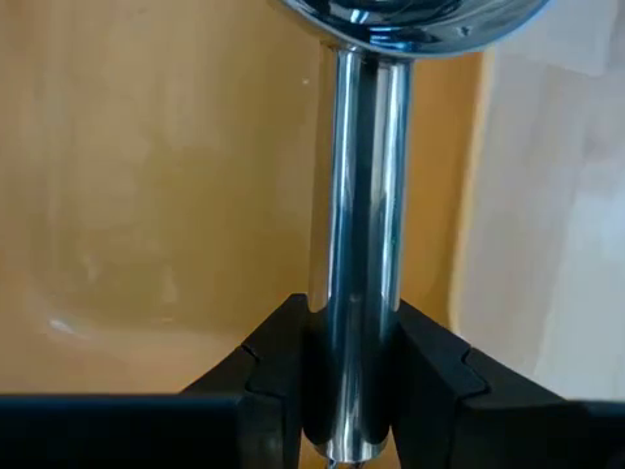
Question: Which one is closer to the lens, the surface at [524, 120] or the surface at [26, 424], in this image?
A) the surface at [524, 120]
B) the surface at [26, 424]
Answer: B)

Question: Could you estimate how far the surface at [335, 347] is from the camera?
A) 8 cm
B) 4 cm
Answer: A)

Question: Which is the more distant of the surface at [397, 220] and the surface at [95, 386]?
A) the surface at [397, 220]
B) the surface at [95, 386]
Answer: B)

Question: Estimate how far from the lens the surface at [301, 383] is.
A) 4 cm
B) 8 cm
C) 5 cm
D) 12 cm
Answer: B)

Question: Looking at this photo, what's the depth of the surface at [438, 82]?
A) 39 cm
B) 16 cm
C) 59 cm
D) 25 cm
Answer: B)

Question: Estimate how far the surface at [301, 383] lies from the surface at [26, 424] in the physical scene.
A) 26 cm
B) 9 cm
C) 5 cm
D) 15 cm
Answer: C)

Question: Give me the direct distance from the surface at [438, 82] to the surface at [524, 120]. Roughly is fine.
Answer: 4 cm

